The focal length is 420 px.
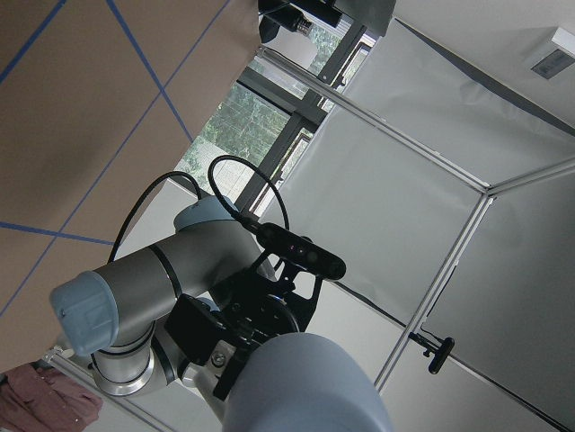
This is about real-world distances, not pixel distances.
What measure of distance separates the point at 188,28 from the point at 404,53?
2198 millimetres

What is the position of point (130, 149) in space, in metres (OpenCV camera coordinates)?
(-0.374, -0.162, 0.995)

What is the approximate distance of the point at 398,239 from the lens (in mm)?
2479

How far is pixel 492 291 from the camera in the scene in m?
2.51

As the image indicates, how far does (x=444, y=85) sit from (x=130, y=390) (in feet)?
8.93

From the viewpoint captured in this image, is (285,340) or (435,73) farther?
(435,73)

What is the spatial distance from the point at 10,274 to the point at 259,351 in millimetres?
757

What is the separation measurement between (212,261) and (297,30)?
41.58 inches

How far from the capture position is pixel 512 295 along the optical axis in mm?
2518

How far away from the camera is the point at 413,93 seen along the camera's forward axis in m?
2.72

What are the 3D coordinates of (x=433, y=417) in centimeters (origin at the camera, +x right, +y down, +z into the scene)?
(83.3, 113.6, 237.6)

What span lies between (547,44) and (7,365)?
2795 mm

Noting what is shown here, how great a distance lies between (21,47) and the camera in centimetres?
54.4

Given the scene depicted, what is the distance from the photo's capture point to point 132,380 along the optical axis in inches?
22.94

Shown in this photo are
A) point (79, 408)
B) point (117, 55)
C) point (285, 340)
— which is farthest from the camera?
point (79, 408)

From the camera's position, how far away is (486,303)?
250.3 cm

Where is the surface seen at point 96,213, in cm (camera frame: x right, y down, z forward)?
(-47.2, -1.0, 103.1)

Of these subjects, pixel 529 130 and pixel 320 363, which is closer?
pixel 320 363

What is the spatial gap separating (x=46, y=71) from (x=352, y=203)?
6.645ft

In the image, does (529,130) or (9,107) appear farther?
(529,130)

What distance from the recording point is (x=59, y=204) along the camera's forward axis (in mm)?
854

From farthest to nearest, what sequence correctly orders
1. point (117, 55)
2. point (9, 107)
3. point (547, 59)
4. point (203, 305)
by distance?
point (547, 59), point (117, 55), point (9, 107), point (203, 305)

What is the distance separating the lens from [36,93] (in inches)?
24.26
